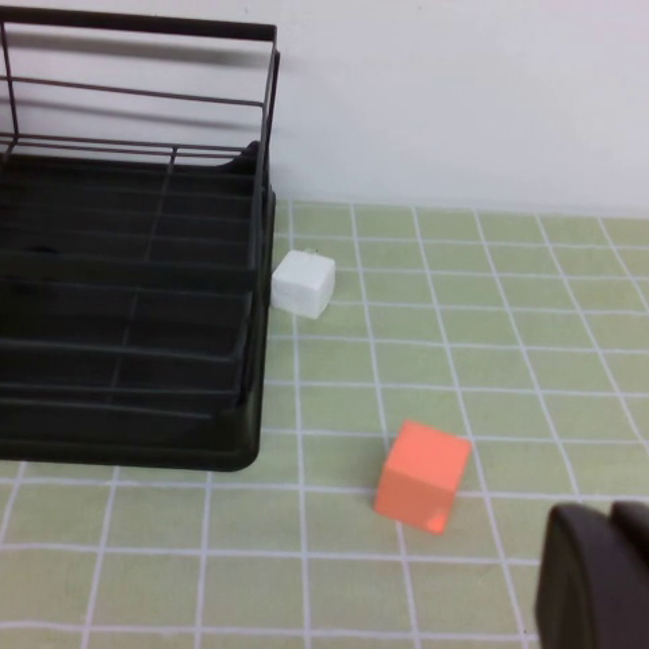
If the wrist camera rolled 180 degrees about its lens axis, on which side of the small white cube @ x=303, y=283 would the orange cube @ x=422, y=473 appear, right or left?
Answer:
Left
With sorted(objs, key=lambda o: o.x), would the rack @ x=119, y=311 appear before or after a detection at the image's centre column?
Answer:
Before
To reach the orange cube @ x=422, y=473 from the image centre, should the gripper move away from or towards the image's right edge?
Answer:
Towards
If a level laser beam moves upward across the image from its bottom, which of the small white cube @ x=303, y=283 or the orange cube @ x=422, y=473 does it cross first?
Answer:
The orange cube
